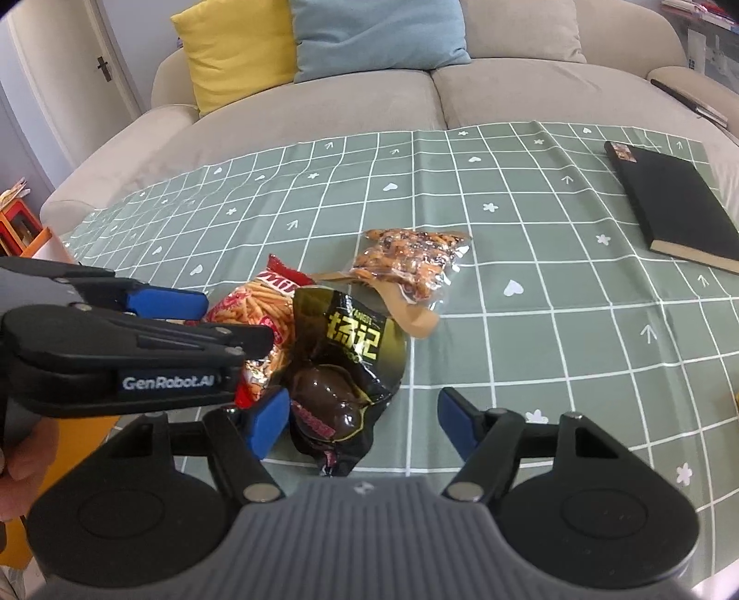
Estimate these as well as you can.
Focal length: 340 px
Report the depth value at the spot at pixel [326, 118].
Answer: I'd estimate 50.8 cm.
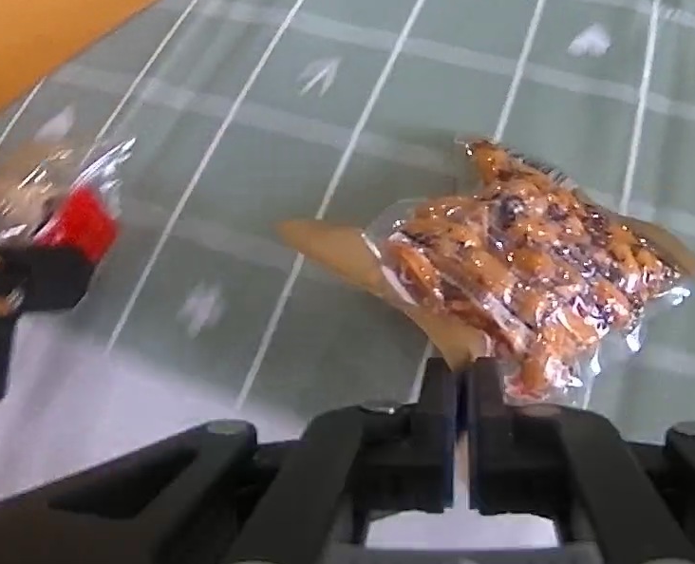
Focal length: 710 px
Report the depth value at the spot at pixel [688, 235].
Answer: I'd estimate 21.1 cm.
